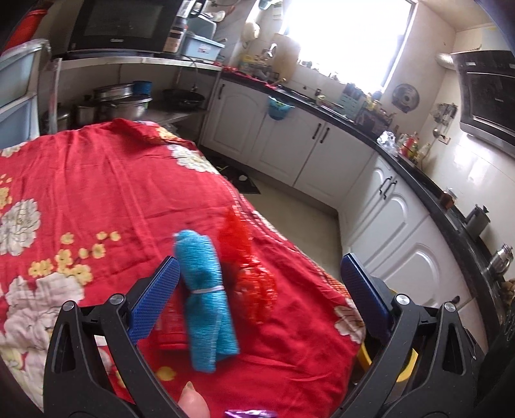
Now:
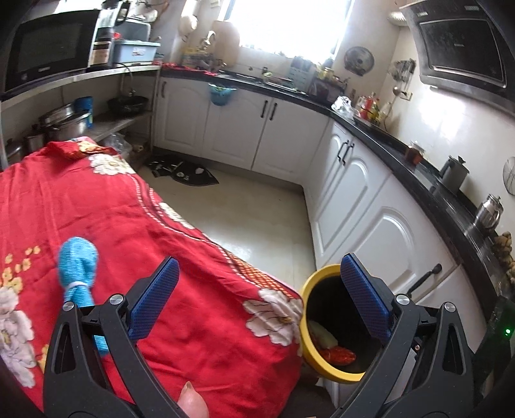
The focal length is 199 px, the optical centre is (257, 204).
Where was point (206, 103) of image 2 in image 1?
[262, 114]
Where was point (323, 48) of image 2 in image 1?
[374, 79]
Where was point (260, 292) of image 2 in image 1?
[346, 299]
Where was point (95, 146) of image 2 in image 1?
[173, 136]
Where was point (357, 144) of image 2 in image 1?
[399, 182]
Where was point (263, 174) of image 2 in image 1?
[303, 193]
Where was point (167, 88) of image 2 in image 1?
[224, 91]
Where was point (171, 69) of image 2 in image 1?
[232, 74]
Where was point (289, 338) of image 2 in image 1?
[361, 338]
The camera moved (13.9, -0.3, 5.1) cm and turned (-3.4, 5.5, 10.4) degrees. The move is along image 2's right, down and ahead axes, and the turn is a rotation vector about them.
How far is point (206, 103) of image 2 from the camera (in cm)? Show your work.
Match in image 1: (262, 114)
Lens distortion: too large to triangulate
Depth by eye ≈ 121.0 cm
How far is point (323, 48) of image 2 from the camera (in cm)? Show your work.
Match in image 1: (374, 79)
Lens distortion: too large to triangulate
Depth by eye ≈ 134.4 cm
